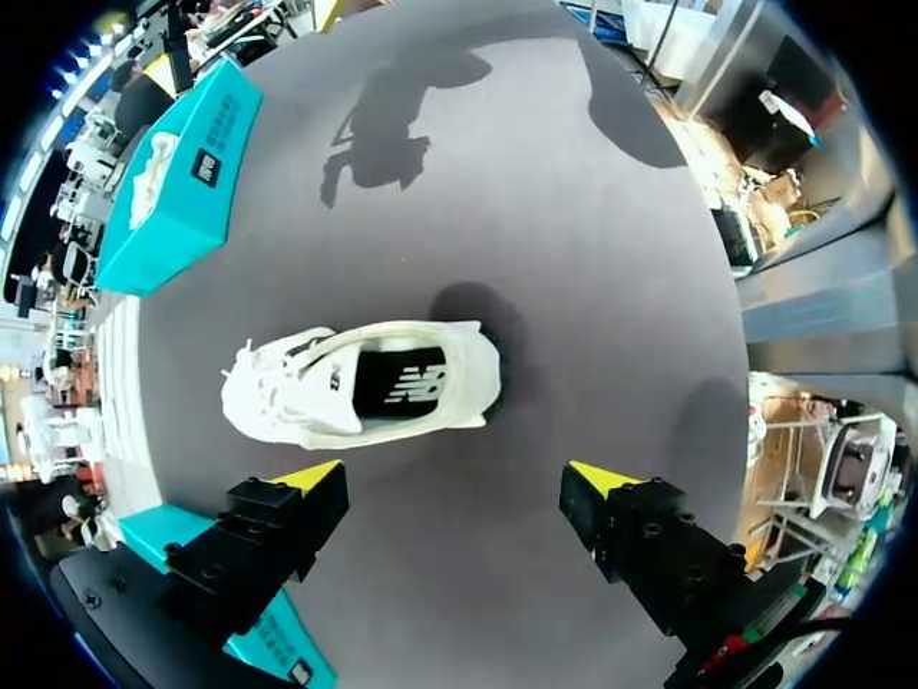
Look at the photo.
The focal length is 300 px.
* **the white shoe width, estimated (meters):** 0.077
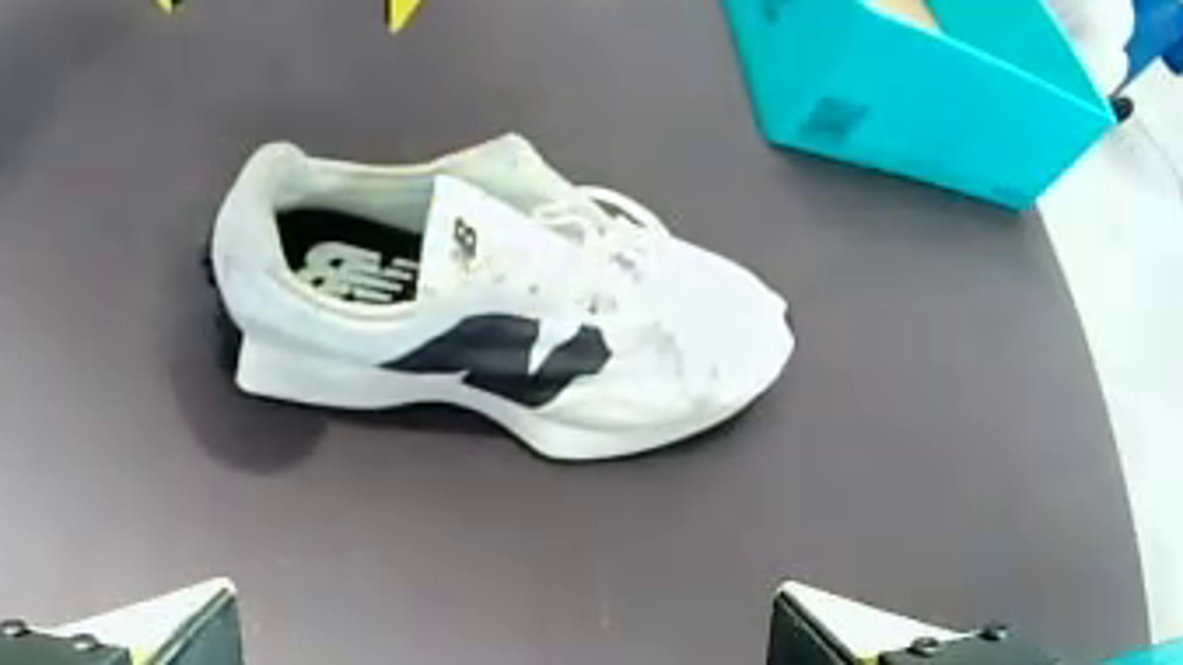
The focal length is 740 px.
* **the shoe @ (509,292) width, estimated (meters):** 0.118
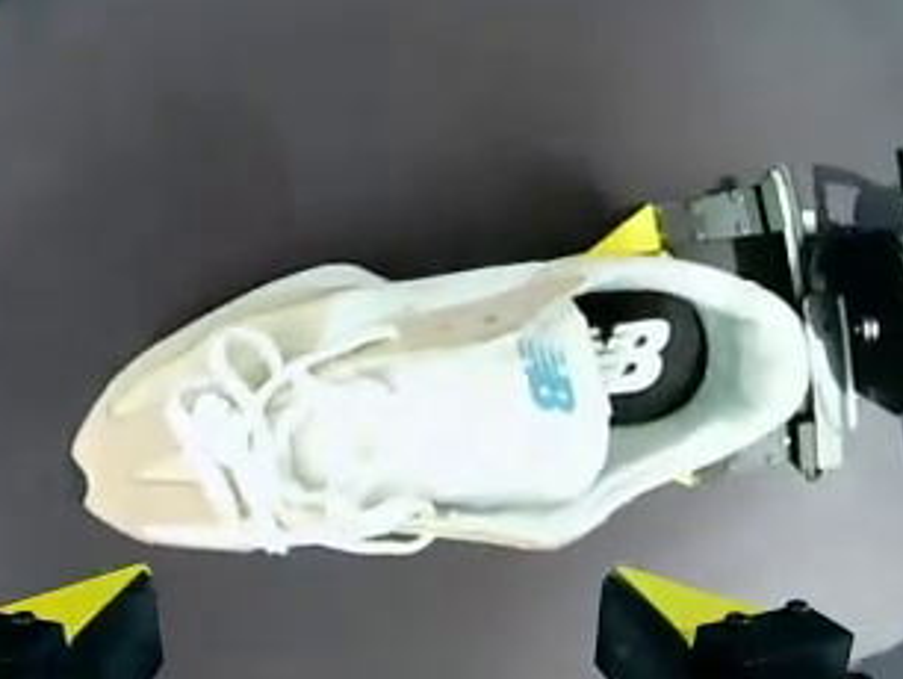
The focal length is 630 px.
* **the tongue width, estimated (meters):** 0.051
